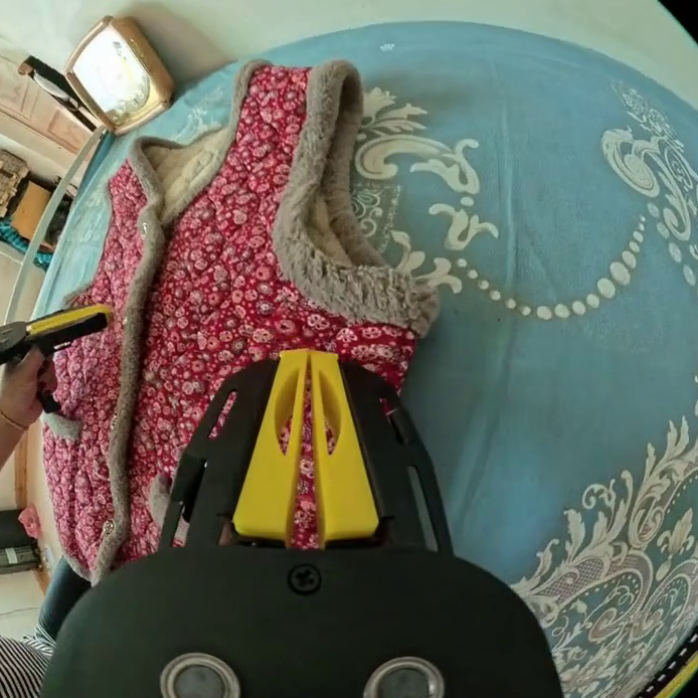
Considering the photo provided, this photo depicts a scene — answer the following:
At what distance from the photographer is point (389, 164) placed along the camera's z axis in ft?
0.846

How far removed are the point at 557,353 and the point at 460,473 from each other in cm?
11.3

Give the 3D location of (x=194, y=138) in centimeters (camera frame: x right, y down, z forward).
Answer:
(-28.0, -41.6, 40.1)

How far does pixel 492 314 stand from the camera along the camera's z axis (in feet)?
0.662

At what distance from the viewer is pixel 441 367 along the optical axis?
0.673 ft

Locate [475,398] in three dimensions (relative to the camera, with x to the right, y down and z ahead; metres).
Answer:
(0.092, 0.035, 0.193)

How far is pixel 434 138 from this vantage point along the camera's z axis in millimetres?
247

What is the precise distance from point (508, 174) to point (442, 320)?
16.4 cm

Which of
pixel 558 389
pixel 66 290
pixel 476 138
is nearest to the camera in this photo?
pixel 558 389

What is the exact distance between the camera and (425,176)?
0.243m

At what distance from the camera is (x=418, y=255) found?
23.0 cm

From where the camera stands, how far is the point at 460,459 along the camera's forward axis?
186 mm

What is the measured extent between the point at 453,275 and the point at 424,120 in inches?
7.89

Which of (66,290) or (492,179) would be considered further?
(66,290)

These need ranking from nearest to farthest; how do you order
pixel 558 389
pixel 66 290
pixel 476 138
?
pixel 558 389 < pixel 476 138 < pixel 66 290

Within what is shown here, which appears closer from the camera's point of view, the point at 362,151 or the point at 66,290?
the point at 362,151

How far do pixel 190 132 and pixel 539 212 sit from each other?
24.32 inches

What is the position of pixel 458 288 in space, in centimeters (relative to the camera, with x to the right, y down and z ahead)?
(8.7, -4.8, 21.4)

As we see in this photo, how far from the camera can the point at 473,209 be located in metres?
0.223

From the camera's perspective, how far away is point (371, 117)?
27.7 cm

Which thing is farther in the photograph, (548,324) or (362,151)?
(362,151)

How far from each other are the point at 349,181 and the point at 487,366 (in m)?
0.223

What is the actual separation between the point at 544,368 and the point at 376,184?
22.4cm
